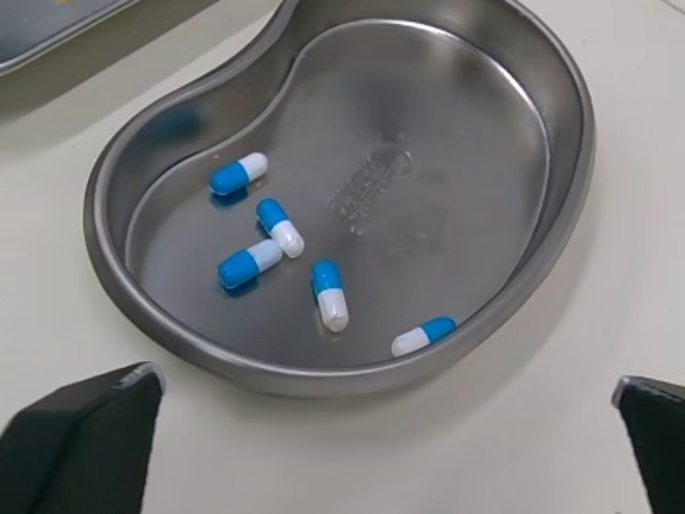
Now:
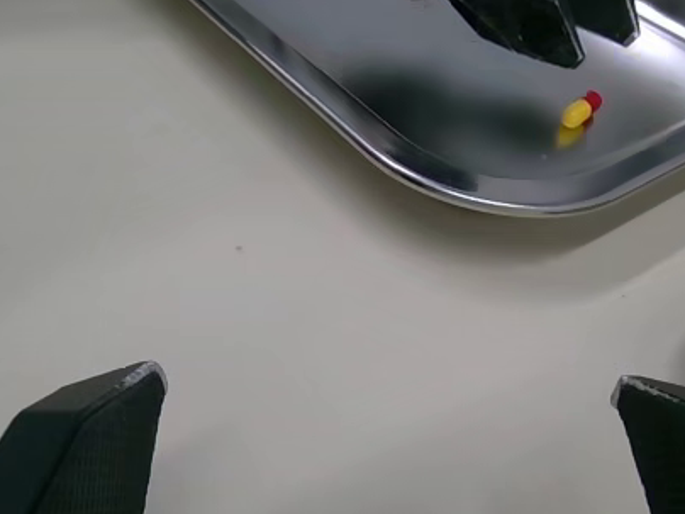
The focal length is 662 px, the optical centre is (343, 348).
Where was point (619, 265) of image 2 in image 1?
[76, 118]
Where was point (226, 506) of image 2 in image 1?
out of view
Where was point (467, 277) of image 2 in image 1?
out of view
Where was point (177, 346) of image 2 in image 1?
out of view
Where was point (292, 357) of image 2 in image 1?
out of view
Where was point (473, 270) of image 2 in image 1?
out of view
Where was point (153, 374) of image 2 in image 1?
on the gripper
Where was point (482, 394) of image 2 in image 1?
out of view
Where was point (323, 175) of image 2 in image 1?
out of view
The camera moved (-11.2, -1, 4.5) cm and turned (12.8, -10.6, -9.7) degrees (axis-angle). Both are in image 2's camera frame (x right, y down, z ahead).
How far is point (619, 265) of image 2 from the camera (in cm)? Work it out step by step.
Same point in image 1: (76, 118)
Lens distortion: small
Without the rotation = (76, 118) rotated by (-12.8, 10.6, 9.7) degrees = (246, 254)
Parallax in x = 246 - 619 = -373 px
Pixels from centre = 246 - 343 = -97 px
Depth = (focal length × move right - pixels from centre × move ahead) / parallax = (662 × (-11.2) - (-97) × 4.5) / (-373) = (-7414.4 - (-436.5)) / (-373) = -6977.9 / (-373) = 18.7 cm
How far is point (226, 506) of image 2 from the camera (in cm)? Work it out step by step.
Same point in image 1: out of view, so can't triangulate
Depth by eye ≈ 13.4 cm
